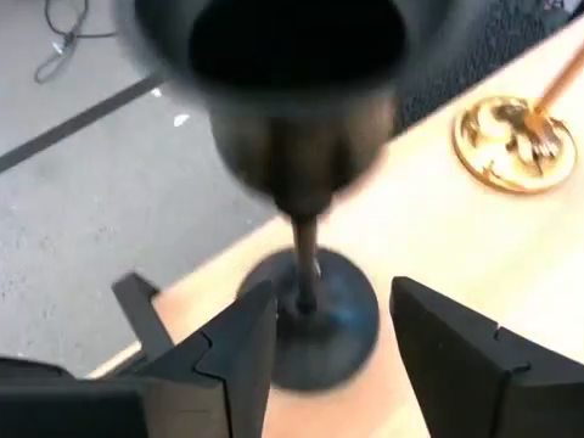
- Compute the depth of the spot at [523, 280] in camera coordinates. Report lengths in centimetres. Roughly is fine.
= 18
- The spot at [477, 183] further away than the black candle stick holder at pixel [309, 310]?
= yep
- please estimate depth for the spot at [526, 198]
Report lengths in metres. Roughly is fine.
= 0.20
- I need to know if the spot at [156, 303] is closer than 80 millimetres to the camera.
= nope
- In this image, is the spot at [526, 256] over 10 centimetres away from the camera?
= yep
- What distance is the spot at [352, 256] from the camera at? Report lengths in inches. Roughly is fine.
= 8
